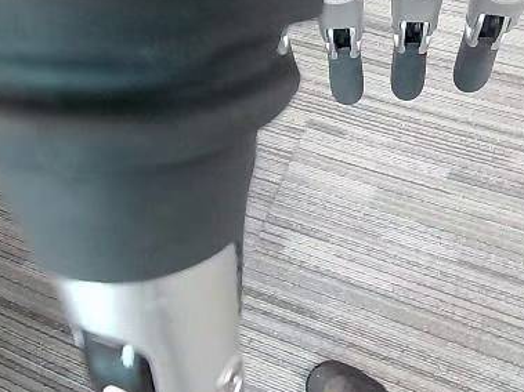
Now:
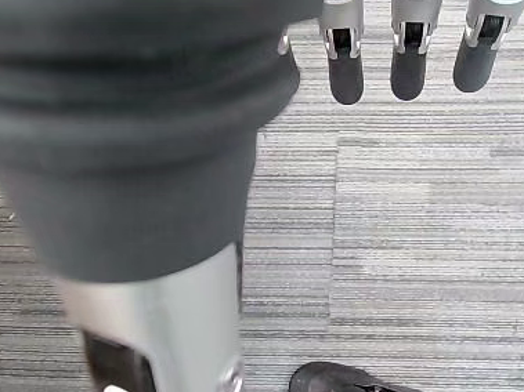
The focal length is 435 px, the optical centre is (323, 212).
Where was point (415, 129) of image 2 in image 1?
[384, 130]
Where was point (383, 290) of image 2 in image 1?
[294, 275]
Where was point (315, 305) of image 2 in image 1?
hidden
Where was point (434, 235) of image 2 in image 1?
[362, 238]
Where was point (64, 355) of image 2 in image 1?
[11, 243]
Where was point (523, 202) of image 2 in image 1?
[460, 233]
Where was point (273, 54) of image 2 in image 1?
on the gripper
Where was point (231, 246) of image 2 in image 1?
on the gripper
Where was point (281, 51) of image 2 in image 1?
on the gripper
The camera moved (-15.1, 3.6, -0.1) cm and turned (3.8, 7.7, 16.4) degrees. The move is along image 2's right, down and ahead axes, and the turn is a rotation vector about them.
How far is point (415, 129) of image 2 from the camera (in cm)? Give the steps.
In image 1: (384, 130)
Lens distortion: small
With the camera's turn undone = (384, 130) rotated by (-3.8, -7.7, -16.4) degrees = (305, 154)
Shift in x = 305 - 415 = -110 px
Pixels from centre = 305 - 323 = -18 px
Depth = (focal length * move right - pixels from centre * move ahead) / shift = (435 * (-15.1) - (-18) * (-0.1)) / (-110) = (-6568.5 - 1.8) / (-110) = -6570.3 / (-110) = 59.7 cm
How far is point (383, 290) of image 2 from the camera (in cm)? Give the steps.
In image 1: (294, 275)
Lens distortion: small
With the camera's turn undone = (294, 275) rotated by (-3.8, -7.7, -16.4) degrees = (258, 320)
Shift in x = 258 - 383 = -125 px
Pixels from centre = 258 - 323 = -65 px
Depth = (focal length * move right - pixels from centre * move ahead) / shift = (435 * (-15.1) - (-65) * (-0.1)) / (-125) = (-6568.5 - 6.5) / (-125) = -6575 / (-125) = 52.6 cm
